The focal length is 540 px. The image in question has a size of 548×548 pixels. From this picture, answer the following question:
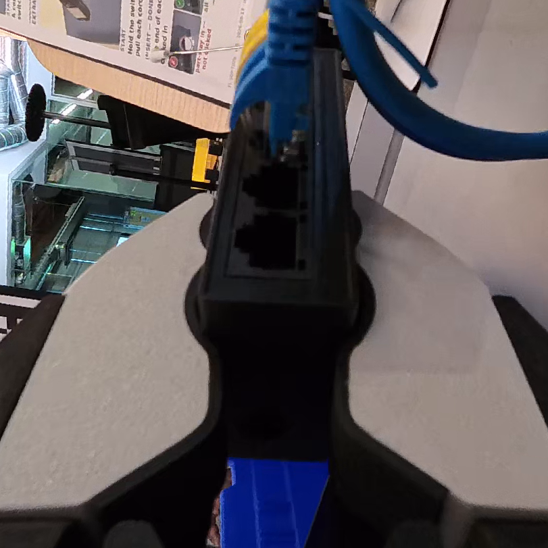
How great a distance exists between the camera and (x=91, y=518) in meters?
0.064

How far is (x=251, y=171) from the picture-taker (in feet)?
0.325

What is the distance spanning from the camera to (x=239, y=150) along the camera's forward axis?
4.02 inches

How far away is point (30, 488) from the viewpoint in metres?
0.066

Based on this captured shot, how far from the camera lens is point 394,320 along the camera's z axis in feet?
0.291

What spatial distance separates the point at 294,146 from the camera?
103 mm

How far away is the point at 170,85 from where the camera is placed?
409 millimetres

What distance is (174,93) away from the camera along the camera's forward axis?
1.337 feet
